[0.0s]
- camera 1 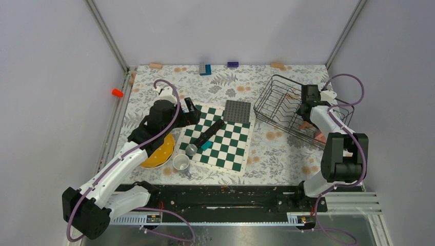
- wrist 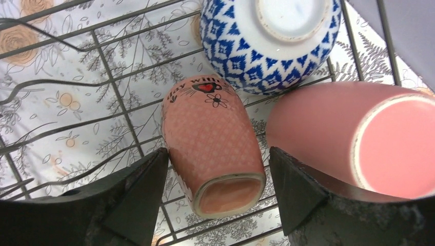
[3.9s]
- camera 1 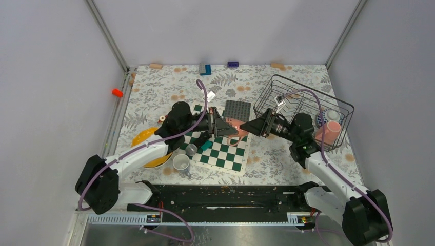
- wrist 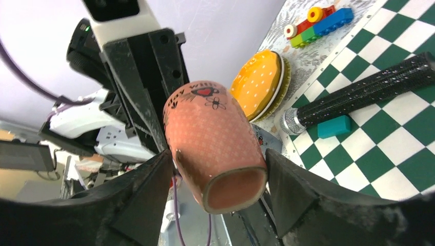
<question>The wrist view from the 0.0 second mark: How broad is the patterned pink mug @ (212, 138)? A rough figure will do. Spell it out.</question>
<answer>Five centimetres</answer>
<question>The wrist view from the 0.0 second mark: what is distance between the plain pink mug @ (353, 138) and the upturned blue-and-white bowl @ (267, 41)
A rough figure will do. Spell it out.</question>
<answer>Eight centimetres</answer>
